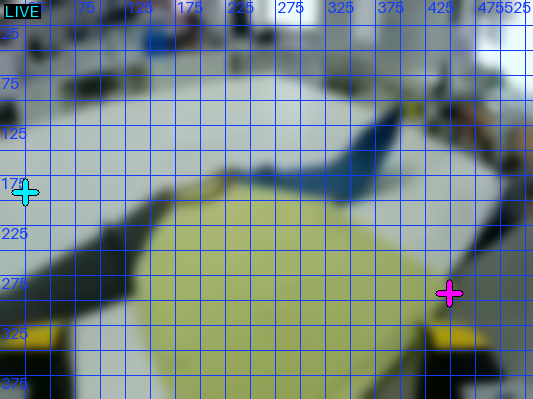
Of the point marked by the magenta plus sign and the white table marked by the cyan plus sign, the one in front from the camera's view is the point marked by the magenta plus sign.
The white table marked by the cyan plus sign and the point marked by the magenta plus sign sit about 32 inches from each other.
